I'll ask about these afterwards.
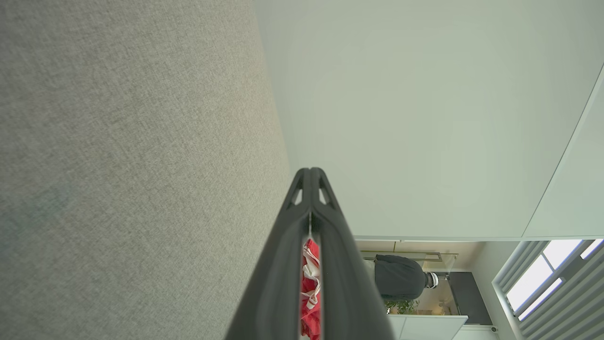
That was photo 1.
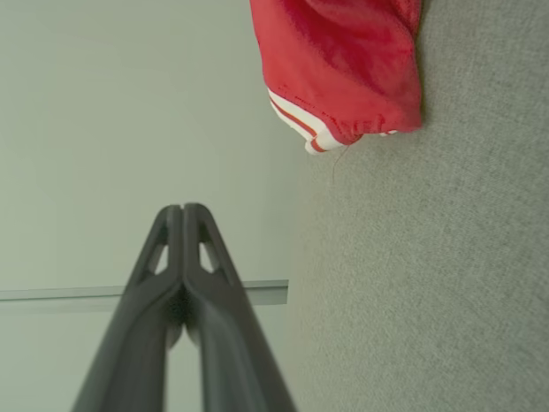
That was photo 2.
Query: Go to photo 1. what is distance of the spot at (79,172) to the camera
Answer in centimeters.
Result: 12.6 cm
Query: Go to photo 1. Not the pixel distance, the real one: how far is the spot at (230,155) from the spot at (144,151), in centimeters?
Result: 12.1 cm
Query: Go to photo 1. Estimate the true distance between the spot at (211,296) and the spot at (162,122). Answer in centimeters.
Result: 18.1 cm
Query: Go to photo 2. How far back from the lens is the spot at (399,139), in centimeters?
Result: 24.4 cm
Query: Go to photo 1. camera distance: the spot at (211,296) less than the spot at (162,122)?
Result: no
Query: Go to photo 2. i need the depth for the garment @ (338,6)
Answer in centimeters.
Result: 21.0 cm
